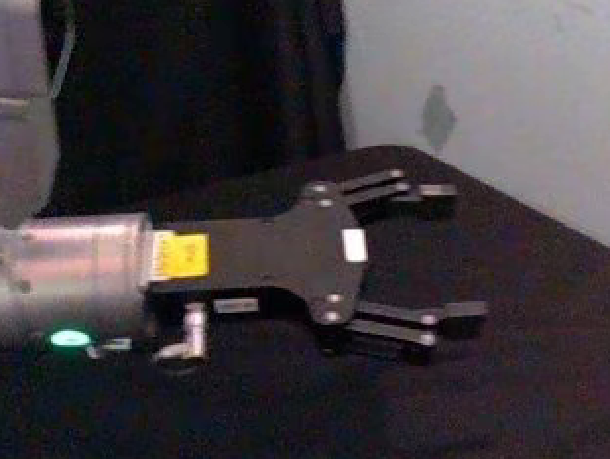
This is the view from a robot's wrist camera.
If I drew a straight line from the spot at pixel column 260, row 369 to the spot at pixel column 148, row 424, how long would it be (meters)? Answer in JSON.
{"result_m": 0.078}
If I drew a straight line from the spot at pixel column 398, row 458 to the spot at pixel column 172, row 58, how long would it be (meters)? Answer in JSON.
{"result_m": 0.654}
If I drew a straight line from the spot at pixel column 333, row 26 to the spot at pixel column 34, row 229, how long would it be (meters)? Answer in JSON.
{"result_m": 0.654}
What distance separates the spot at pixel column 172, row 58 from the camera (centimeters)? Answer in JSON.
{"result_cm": 94.5}
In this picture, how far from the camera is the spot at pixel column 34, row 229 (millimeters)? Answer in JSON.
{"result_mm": 351}
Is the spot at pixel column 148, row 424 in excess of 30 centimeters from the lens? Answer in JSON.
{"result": true}
